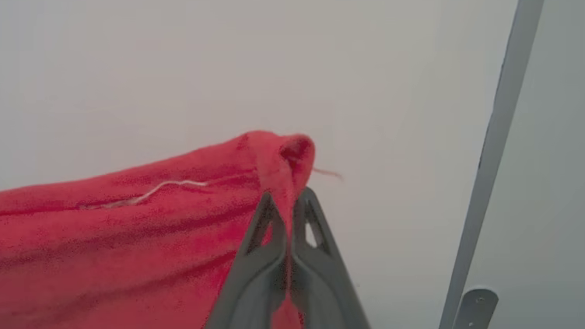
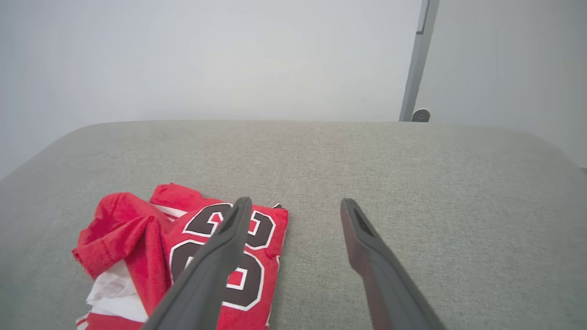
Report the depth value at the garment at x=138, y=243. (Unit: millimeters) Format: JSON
{"answer_mm": 202}
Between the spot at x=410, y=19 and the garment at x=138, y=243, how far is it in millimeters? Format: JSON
{"answer_mm": 593}
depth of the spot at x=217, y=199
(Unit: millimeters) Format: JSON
{"answer_mm": 277}
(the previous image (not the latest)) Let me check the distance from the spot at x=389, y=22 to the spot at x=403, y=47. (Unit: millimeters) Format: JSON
{"answer_mm": 20}
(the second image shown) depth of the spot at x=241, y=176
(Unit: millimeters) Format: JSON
{"answer_mm": 328}
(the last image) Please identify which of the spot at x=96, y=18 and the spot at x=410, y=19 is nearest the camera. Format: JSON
{"answer": "spot at x=410, y=19"}
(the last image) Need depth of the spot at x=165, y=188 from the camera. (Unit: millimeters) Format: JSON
{"answer_mm": 291}
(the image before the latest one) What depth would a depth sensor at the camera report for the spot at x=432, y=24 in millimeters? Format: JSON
{"answer_mm": 277}
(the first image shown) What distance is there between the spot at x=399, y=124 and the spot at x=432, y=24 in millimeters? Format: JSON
{"answer_mm": 75}
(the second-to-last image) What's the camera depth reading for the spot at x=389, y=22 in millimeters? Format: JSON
{"answer_mm": 270}
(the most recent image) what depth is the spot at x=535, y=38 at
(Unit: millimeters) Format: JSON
{"answer_mm": 446}
